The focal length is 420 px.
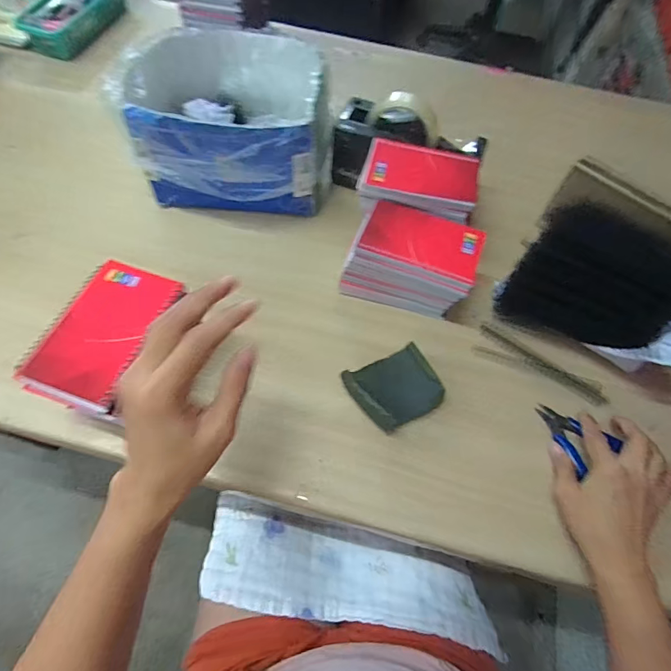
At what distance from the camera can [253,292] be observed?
50.8 cm

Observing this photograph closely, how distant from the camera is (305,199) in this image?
22.05 inches

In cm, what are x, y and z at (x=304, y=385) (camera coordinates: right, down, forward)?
(-3.4, 5.5, 45.8)

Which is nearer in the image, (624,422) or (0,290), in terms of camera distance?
(624,422)

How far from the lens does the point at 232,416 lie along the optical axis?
26.3 centimetres

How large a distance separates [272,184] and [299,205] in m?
0.06

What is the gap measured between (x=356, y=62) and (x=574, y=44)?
1.95m

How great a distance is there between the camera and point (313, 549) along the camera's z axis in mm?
542

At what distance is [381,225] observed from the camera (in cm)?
46.9

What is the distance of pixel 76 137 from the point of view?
0.65 metres

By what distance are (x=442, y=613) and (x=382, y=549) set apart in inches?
3.80

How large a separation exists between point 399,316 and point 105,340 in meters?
0.32

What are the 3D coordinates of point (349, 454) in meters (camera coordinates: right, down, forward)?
(0.015, 0.121, 0.425)

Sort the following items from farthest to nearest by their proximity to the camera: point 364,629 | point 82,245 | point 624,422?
point 82,245, point 364,629, point 624,422

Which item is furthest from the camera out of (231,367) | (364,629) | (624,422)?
(364,629)

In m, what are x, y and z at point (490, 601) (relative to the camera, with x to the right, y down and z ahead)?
(0.438, 0.748, 1.178)

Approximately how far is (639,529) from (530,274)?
31.5 centimetres

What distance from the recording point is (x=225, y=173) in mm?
501

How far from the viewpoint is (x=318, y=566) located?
0.53m

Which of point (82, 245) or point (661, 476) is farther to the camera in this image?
point (82, 245)

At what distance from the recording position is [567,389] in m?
0.47

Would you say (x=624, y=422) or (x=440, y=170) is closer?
(x=624, y=422)

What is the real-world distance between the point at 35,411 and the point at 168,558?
87.0cm
